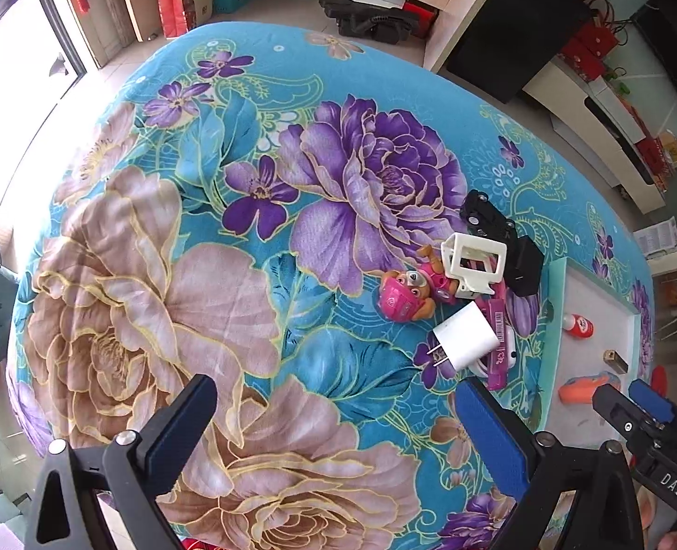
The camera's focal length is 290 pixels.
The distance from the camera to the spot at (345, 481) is 19.2 cm.
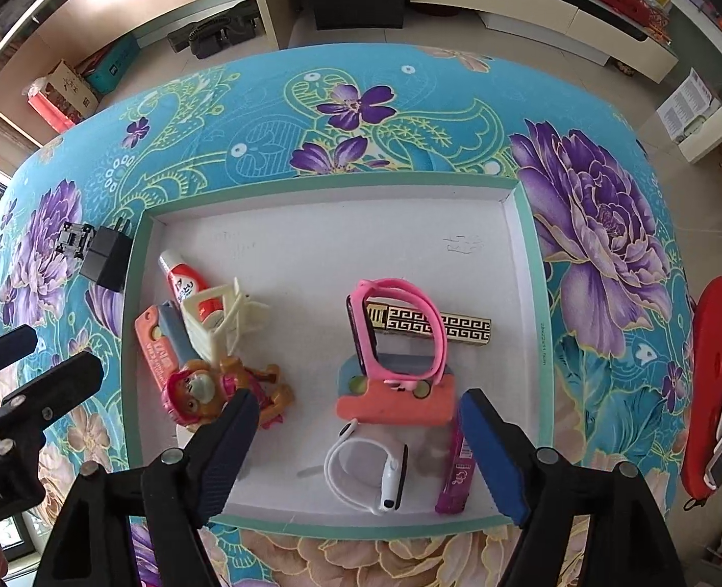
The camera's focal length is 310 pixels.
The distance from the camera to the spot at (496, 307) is 20.1 cm.
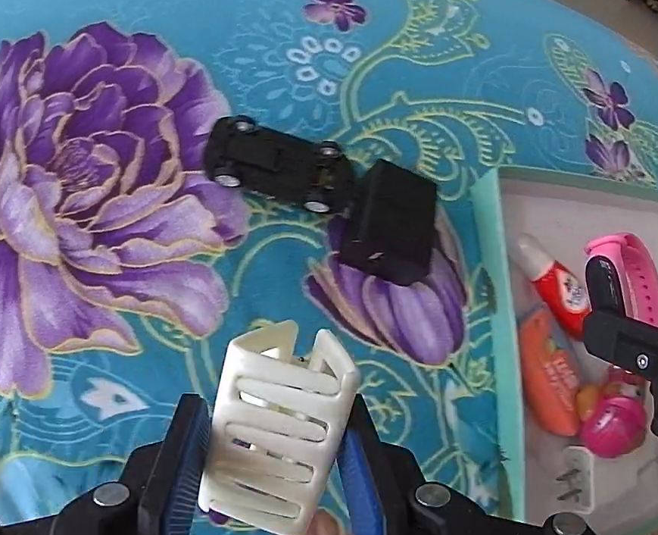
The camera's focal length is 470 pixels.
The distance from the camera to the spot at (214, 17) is 25.0 cm.
